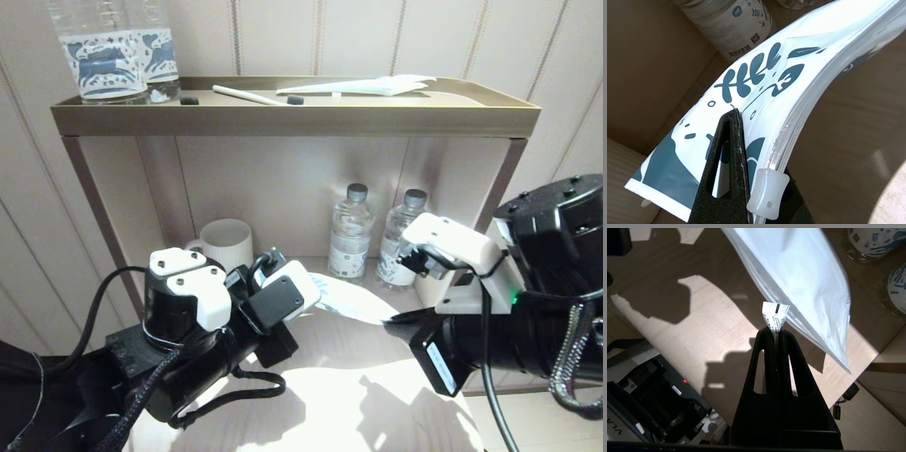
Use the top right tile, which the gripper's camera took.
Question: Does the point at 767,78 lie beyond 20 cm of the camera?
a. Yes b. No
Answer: b

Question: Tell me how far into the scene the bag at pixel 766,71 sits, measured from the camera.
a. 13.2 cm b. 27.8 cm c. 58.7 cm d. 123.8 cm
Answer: a

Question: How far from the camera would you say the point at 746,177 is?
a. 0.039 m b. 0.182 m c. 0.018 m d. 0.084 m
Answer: d

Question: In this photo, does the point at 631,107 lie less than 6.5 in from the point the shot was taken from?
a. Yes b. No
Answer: b

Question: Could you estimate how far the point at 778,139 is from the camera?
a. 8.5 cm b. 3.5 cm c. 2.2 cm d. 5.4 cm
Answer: a

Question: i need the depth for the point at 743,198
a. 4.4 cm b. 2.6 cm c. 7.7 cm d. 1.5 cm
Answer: c

